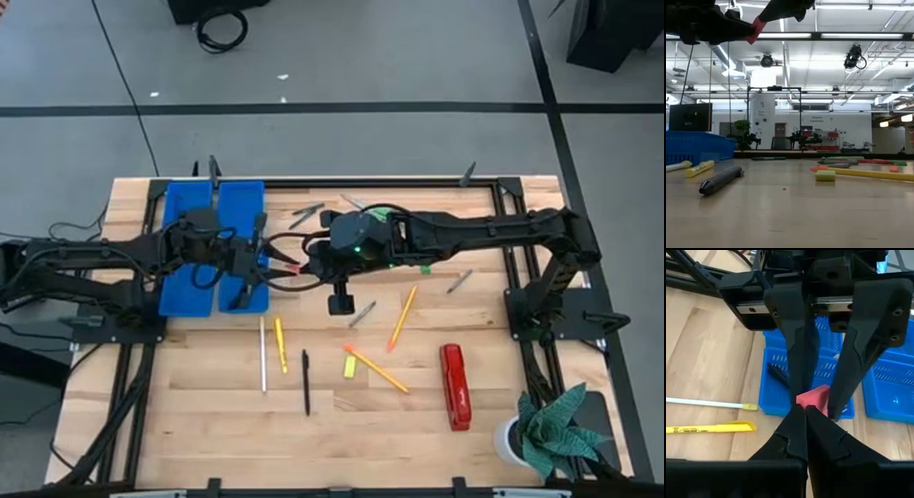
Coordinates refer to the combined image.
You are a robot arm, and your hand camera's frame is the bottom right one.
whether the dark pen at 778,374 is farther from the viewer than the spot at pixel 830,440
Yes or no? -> yes
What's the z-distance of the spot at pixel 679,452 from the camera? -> about 0.318 m
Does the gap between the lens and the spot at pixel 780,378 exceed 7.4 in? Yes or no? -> yes
